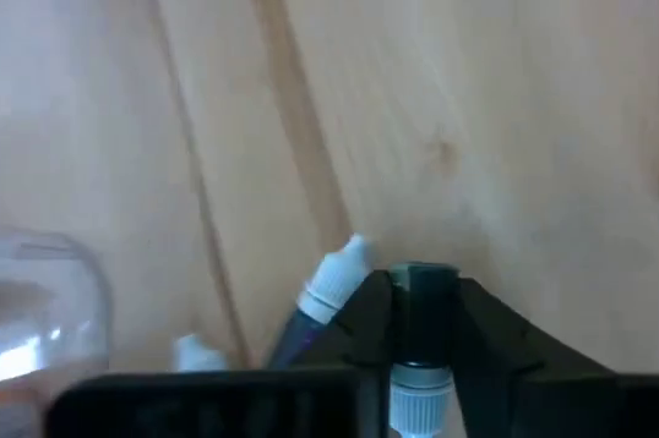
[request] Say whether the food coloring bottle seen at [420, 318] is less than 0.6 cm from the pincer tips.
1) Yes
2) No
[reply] 2
